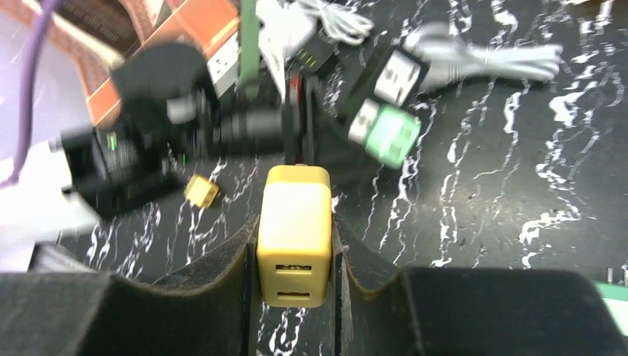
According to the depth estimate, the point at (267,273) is 116 millimeters from the camera.
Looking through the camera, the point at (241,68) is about 496 millimeters away.
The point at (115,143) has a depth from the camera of 272 millimeters.
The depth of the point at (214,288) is 63 millimeters.
